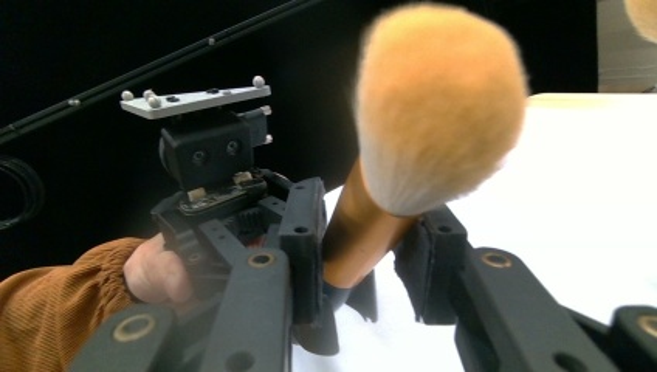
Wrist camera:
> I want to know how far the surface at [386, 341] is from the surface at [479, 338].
The vector from the surface at [386, 341] to the surface at [479, 338] has a length of 7.8 inches.
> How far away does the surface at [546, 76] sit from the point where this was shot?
The camera's distance to the surface at [546, 76] comes out to 42.1 inches.
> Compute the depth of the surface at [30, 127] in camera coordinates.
The distance from the camera to the surface at [30, 127] is 32.5 inches.
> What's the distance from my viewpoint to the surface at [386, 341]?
Along the camera's viewing axis, the surface at [386, 341] is 9.6 inches out.
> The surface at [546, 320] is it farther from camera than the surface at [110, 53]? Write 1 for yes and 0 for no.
0
